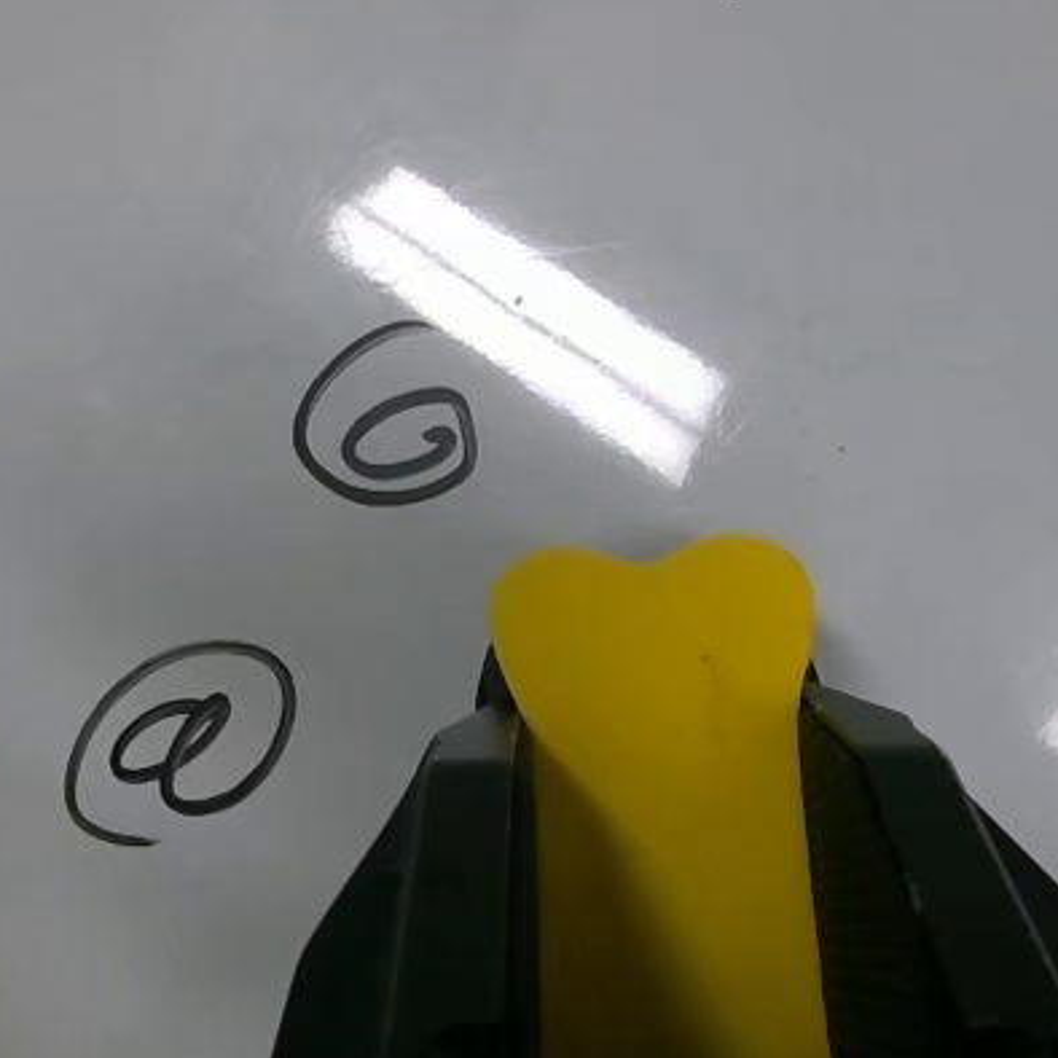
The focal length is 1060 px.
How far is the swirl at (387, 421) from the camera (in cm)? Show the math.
Physical size ≈ 2.3 cm
Edge pixels: (301, 464), (455, 389)
Apparent size = √((455 − 301)² + (464 − 389)²) = 171 px
Distance = focal length × physical size ÷ apparent size = 1060 × 2.3 ÷ 171 = 14.3 cm
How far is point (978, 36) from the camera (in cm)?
12.8
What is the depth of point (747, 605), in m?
0.10
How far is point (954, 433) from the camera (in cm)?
12.5
